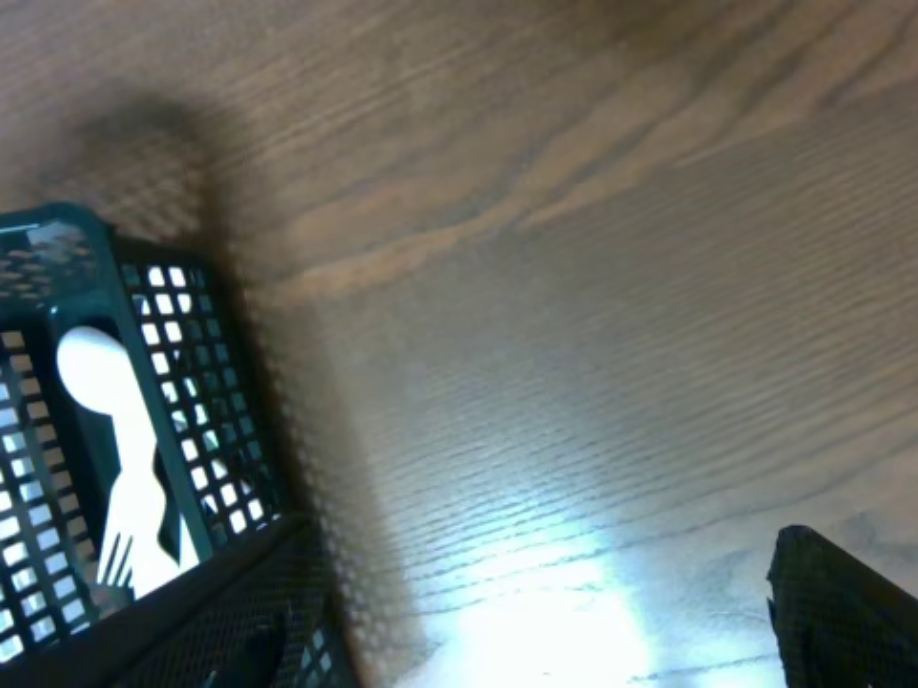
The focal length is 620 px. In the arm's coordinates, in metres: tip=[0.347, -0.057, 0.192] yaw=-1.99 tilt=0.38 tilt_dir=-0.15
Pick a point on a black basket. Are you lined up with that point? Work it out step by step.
Black basket: pixel (41, 274)
Spot straight below the gripper: (589, 386)
Offset right in the picture ~ -0.246 m
Offset up in the picture ~ 0.051 m
Picture right, in the arm's axes = (cos(yaw), sin(yaw)) = (cos(-1.99), sin(-1.99)) = (-0.407, -0.913)
Picture up, in the arm's axes = (-sin(yaw), cos(yaw)) = (0.913, -0.407)
Move = offset right * picture right + offset up * picture up = -0.246 * (-0.407, -0.913) + 0.051 * (0.913, -0.407) = (0.147, 0.204) m
New position = tip + move = (0.347, -0.057) + (0.147, 0.204) = (0.494, 0.147) m
Length of the move = sqrt(0.147**2 + 0.204**2) = 0.251 m
Lined up (within 0.02 m)? 0.251 >= 0.02, so no
